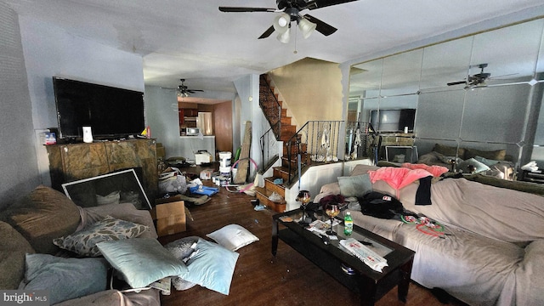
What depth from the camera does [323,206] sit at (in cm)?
250

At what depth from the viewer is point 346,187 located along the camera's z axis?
2.89 metres

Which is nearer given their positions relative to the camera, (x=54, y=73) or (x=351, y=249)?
(x=351, y=249)

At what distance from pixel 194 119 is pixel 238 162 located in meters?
4.60

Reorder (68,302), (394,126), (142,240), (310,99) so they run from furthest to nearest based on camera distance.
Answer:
(310,99) > (394,126) > (142,240) > (68,302)

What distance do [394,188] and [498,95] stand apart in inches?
57.9

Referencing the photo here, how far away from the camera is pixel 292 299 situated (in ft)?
5.73

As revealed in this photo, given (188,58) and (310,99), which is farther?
(310,99)

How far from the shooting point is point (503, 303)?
4.73 ft

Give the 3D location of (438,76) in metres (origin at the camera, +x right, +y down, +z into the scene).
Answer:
(2.22, -1.01, 2.71)

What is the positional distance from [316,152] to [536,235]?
9.43 feet

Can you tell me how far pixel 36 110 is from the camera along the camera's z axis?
236 cm

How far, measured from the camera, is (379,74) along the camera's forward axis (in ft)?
11.1

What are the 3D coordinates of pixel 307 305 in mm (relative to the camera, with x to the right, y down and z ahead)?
(294, 1272, 1691)

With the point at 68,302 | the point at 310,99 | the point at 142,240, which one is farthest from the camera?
the point at 310,99

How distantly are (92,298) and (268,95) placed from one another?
4.86 meters

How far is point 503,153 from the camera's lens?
88.0 inches

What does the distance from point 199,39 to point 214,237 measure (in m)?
2.65

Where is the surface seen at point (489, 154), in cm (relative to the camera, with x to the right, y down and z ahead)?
(250, 1, 234)

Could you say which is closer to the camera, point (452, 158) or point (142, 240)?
point (142, 240)

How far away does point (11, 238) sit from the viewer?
3.87 feet

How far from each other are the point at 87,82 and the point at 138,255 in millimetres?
2785

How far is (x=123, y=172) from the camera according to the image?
295 centimetres
